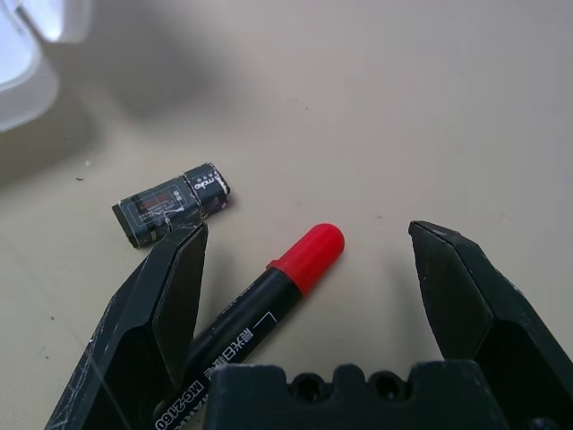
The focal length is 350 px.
Query: Is the point at <378, 78> in excess of 9 centimeters from the lens?
Result: yes
Query: The point at <211, 35> vs the point at <242, 231>, which is nearer the lens?
Result: the point at <242, 231>
Query: Identify the one closer to the camera: the point at <115, 329> or the point at <250, 112>.
Result: the point at <115, 329>
Query: Need depth of the point at <313, 81> from the camera.
Result: 19.1 centimeters
Query: So how far away from us is the point at <346, 197> in this picture?
Result: 17.0 centimeters
